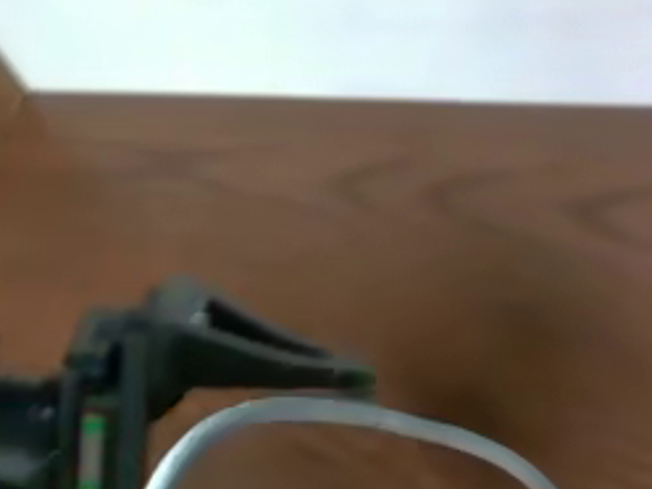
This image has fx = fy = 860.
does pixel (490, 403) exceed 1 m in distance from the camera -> no
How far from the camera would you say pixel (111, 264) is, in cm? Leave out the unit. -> 83
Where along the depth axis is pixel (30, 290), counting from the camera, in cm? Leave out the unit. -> 84
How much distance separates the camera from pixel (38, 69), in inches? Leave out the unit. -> 41
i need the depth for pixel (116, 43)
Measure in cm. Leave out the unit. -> 93
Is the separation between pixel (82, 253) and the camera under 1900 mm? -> yes
